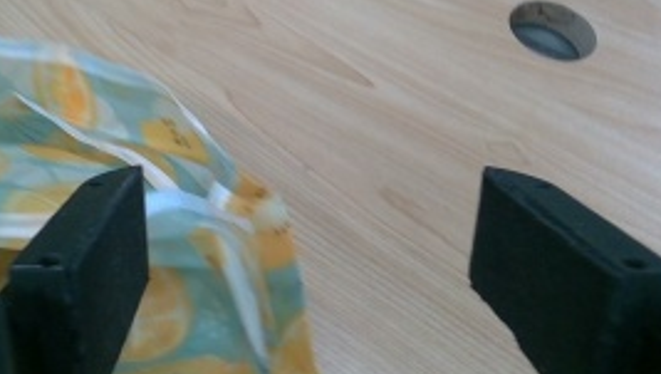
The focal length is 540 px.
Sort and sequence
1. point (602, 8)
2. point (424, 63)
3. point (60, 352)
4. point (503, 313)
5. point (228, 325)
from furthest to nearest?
point (602, 8)
point (424, 63)
point (228, 325)
point (503, 313)
point (60, 352)

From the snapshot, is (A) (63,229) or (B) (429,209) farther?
(B) (429,209)

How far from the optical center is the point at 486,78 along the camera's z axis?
0.294 m

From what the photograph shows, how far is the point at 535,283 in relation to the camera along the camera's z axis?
8.7 cm

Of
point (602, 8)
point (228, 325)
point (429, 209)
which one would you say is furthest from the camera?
point (602, 8)

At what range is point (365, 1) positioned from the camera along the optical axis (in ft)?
1.027

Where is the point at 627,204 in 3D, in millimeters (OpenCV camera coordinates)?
(134, 8, 264)

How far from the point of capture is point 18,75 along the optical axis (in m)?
0.220

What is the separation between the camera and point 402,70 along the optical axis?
0.288m

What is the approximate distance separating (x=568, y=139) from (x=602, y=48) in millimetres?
77

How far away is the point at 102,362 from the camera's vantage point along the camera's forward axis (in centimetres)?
7.4

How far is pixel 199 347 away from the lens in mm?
193

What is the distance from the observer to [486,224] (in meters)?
0.099

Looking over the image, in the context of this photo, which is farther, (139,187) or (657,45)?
(657,45)

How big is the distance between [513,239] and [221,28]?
23.3 cm

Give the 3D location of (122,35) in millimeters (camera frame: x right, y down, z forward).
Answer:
(-111, -81, 273)

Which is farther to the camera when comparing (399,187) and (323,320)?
(399,187)

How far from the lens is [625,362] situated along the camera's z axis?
2.98 inches

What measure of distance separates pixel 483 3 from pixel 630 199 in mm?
137

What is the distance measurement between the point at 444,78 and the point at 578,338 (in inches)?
8.88

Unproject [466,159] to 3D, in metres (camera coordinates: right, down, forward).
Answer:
(0.063, -0.013, 0.264)

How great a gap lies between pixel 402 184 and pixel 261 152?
0.217 feet

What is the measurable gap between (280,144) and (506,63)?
0.136 metres
